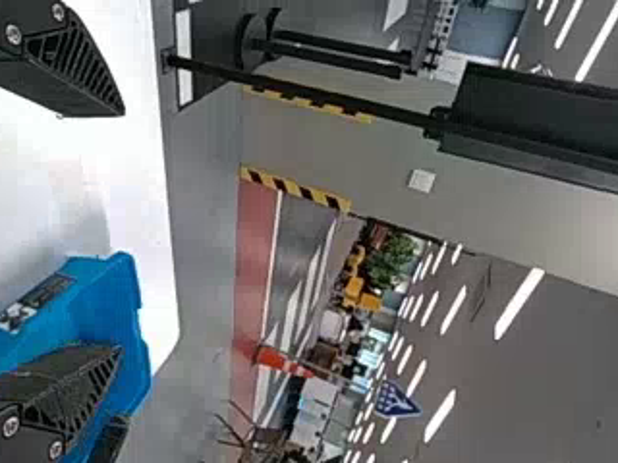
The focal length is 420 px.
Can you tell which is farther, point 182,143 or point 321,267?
point 321,267

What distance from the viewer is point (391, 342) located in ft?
36.25

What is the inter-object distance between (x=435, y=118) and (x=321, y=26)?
2490 mm

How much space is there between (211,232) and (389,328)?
9.43m

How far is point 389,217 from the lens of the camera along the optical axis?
2.67 metres

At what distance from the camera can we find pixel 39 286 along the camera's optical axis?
18.35 inches

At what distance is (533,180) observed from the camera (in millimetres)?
2253

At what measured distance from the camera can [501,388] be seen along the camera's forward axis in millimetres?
4504

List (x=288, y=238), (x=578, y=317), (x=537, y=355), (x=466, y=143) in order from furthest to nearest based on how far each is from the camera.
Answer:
(x=288, y=238), (x=537, y=355), (x=578, y=317), (x=466, y=143)

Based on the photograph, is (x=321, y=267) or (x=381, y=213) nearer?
(x=381, y=213)

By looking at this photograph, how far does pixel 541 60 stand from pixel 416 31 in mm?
2776

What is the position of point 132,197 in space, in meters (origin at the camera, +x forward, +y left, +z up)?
(0.602, 0.264, 0.050)

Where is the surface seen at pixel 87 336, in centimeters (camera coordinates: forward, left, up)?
(60.4, 33.5, -16.0)

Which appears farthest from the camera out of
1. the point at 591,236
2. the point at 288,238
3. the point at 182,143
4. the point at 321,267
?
the point at 321,267

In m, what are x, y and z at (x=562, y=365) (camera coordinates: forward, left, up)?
(3.568, -2.055, -1.094)

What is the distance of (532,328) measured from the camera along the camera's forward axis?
4.34 metres

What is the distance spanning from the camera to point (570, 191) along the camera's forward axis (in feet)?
7.28

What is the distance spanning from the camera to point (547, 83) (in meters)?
1.45

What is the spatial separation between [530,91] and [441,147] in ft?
1.12

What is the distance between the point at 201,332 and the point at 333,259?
5380 mm

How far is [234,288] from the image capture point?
12.049ft

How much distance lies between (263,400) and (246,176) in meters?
4.78

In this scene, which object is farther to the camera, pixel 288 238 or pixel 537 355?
pixel 288 238
